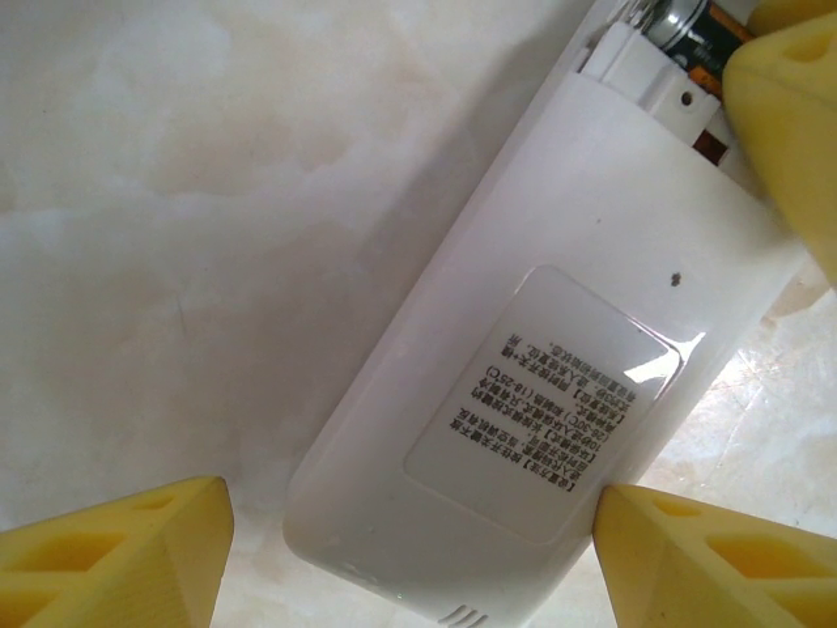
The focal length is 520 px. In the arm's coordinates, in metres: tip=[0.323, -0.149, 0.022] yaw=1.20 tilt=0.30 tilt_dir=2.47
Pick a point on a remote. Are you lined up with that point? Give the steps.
Remote: pixel (523, 380)
Where the gripper would land: (414, 506)
Error right in the image: about 0.017 m
Error up in the image: about 0.026 m
Image right, in the arm's axes = (cos(yaw), sin(yaw)) = (cos(1.20), sin(1.20)) = (0.362, 0.932)
Image up, in the arm's axes = (-sin(yaw), cos(yaw)) = (-0.932, 0.362)
Move = error right * image right + error up * image up = 0.017 * (0.362, 0.932) + 0.026 * (-0.932, 0.362) = (-0.018, 0.025) m
Goal = tip + move = (0.323, -0.149) + (-0.018, 0.025) = (0.305, -0.124) m
Length of the move = sqrt((-0.018)^2 + 0.025^2) = 0.031 m
Lined up (within 0.02 m)? 0.031 >= 0.02, so no
